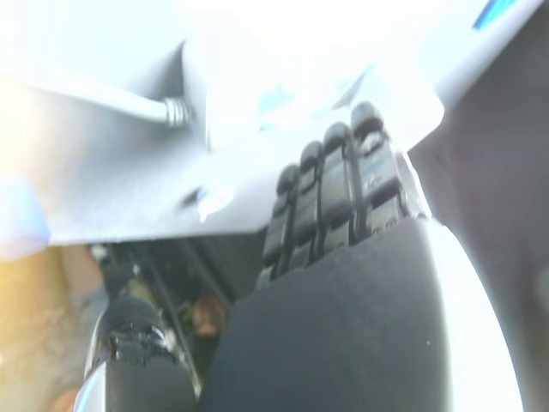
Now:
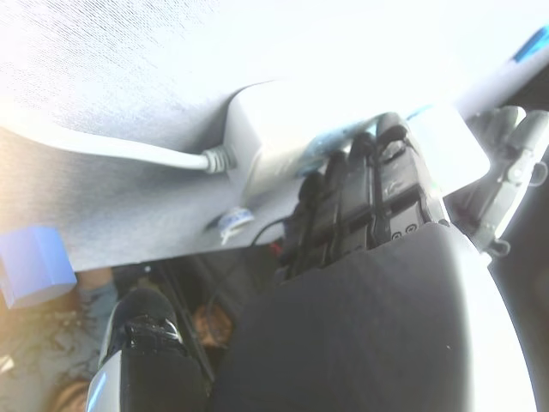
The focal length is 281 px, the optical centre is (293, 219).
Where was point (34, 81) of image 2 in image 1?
out of view
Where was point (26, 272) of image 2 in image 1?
out of view
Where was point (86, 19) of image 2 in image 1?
out of view
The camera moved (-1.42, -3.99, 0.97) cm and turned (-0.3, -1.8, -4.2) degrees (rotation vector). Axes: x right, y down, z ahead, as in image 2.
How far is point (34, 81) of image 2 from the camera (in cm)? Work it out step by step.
Same point in image 1: out of view, so can't triangulate
Estimated depth ≈ 8.7 cm
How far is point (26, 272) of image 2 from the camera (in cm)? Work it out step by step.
Same point in image 1: out of view, so can't triangulate
Estimated depth ≈ 14.4 cm
